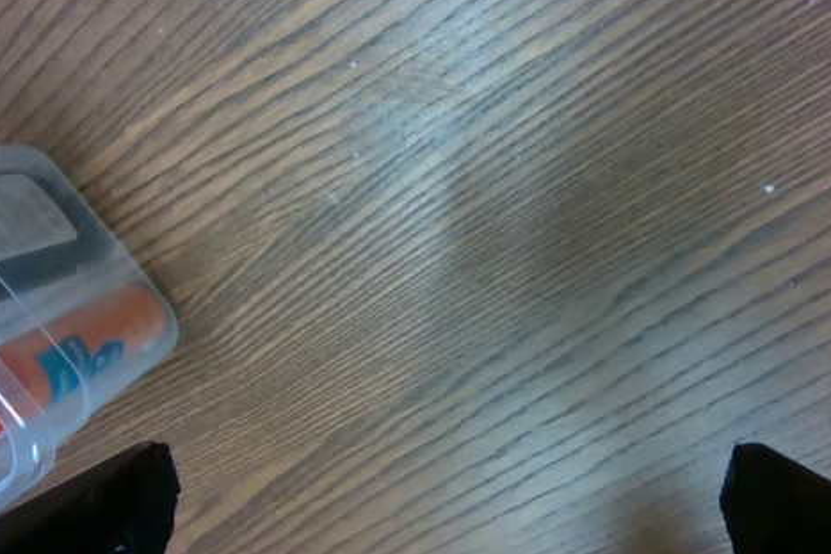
Could you estimate how far the container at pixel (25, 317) is from the fingertips of the gripper (millimetres)? -> 181
